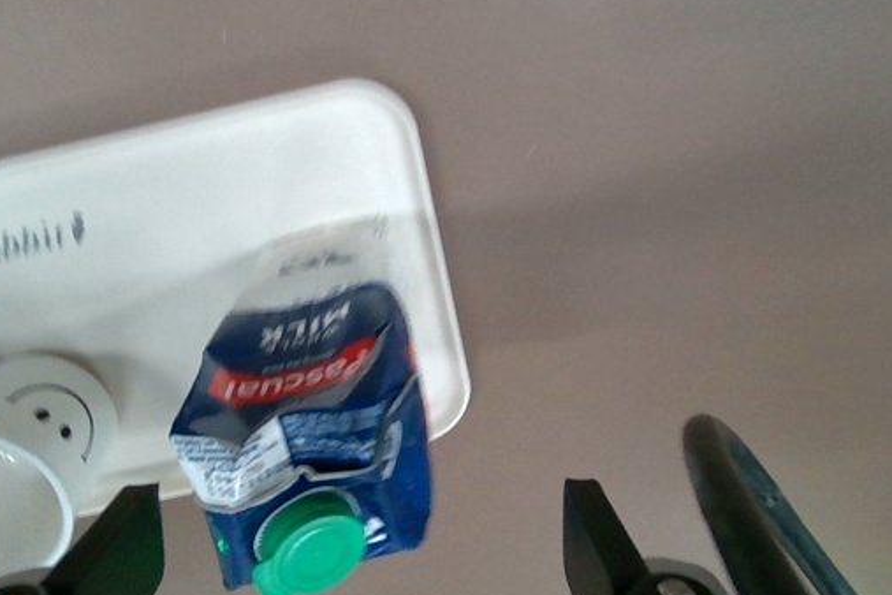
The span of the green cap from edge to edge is 0.034 metres.
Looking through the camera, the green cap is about 0.195 metres away.
